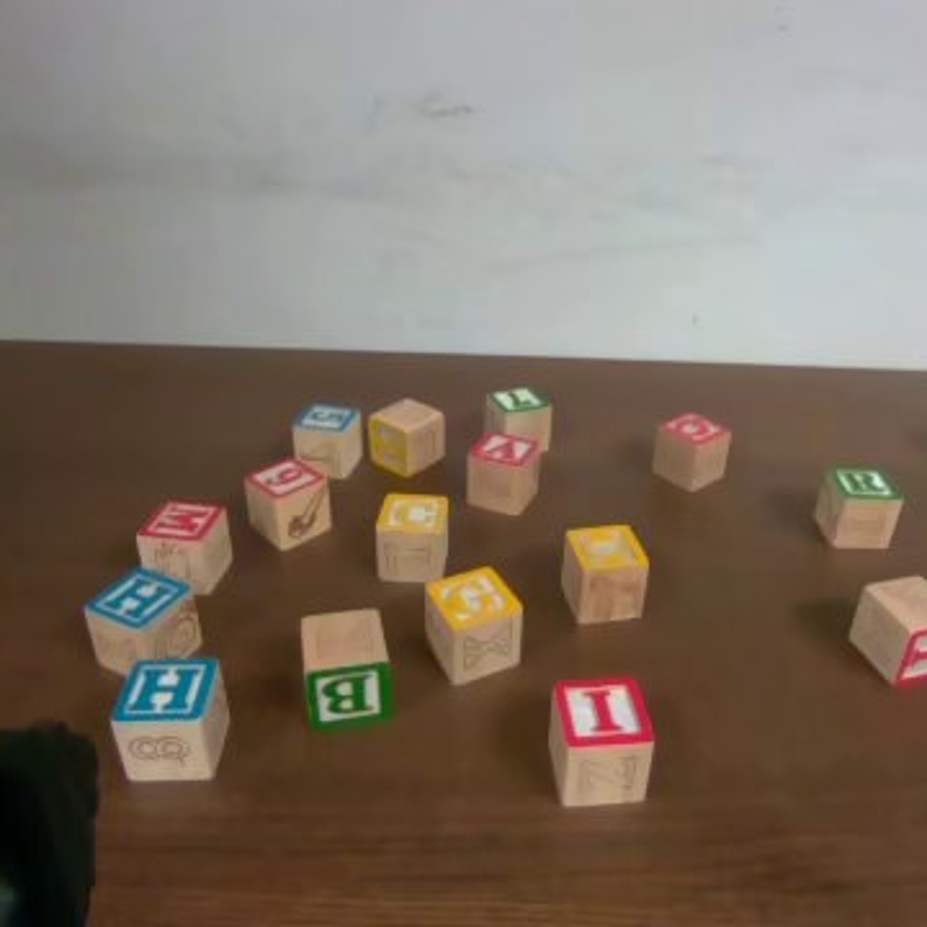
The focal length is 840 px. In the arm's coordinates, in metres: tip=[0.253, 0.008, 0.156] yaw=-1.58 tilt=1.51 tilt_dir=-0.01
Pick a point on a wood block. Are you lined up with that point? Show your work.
Wood block: pixel (910, 629)
Spot straight below the gripper: below the image
Error right in the image: about 0.164 m
Error up in the image: about 0.191 m
Image right, in the arm's axes = (cos(yaw), sin(yaw)) = (cos(-1.58), sin(-1.58)) = (-0.009, -1.000)
Image up, in the arm's axes = (-sin(yaw), cos(yaw)) = (1.000, -0.009)
Move = error right * image right + error up * image up = 0.164 * (-0.009, -1.000) + 0.191 * (1.000, -0.009) = (0.190, -0.166) m
Goal = tip + move = (0.253, 0.008) + (0.190, -0.166) = (0.443, -0.158) m
Length of the move = sqrt(0.190^2 + (-0.166)^2) = 0.252 m
Lined up (within 0.02 m)? 0.252 >= 0.02, so no
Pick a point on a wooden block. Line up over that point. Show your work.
Wooden block: pixel (606, 565)
Spot straight below the gripper: below the image
Error right in the image: about 0.047 m
Error up in the image: about 0.225 m
Image right, in the arm's axes = (cos(yaw), sin(yaw)) = (cos(-1.58), sin(-1.58)) = (-0.009, -1.000)
Image up, in the arm's axes = (-sin(yaw), cos(yaw)) = (1.000, -0.009)
Move = error right * image right + error up * image up = 0.047 * (-0.009, -1.000) + 0.225 * (1.000, -0.009) = (0.225, -0.049) m
Goal = tip + move = (0.253, 0.008) + (0.225, -0.049) = (0.478, -0.041) m
Length of the move = sqrt(0.225^2 + (-0.049)^2) = 0.230 m
Lined up to begin with (within 0.02 m)? 0.230 >= 0.02, so no
